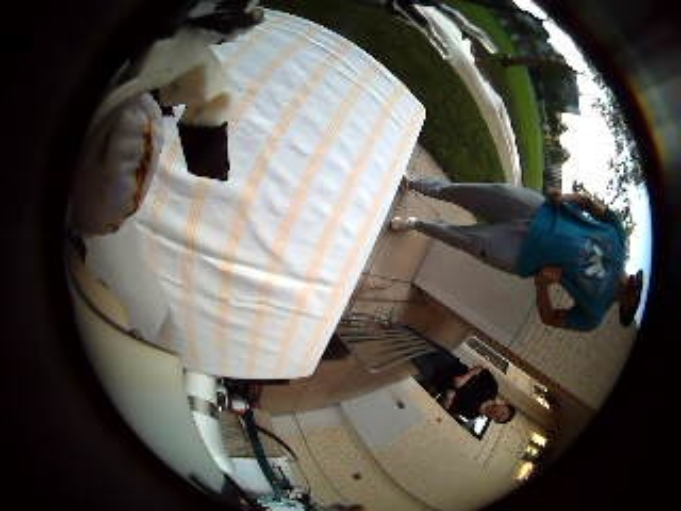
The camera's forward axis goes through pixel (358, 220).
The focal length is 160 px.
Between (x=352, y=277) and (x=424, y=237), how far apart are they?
57.32 inches

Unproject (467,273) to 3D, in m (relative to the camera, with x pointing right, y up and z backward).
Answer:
(1.031, -0.346, -1.256)

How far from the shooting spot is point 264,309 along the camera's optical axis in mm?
233

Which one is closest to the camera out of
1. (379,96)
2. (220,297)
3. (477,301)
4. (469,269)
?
(220,297)

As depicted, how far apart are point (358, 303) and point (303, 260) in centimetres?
128.9

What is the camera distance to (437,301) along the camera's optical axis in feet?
4.689

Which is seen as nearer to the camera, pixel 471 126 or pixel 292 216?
pixel 292 216

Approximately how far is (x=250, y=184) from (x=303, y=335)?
29.1 centimetres

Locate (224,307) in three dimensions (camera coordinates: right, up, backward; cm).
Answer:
(-20.8, -11.5, -19.7)

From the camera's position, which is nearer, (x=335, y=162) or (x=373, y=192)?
(x=335, y=162)

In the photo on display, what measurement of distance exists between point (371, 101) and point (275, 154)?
0.181m

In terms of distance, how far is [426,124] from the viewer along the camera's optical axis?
1.104m

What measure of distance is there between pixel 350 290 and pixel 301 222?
0.549 feet

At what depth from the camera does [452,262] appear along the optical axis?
1409 millimetres

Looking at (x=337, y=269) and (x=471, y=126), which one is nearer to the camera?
(x=337, y=269)

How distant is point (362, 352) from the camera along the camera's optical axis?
1.521 feet

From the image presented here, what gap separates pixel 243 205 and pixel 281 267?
0.106 m

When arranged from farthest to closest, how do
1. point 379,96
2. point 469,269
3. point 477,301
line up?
point 469,269, point 477,301, point 379,96

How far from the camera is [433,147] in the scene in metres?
1.203

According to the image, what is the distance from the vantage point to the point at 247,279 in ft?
0.683

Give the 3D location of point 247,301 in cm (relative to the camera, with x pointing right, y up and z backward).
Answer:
(-16.9, -10.4, -21.5)

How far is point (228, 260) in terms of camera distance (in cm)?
18.8

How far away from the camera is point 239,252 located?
0.193m
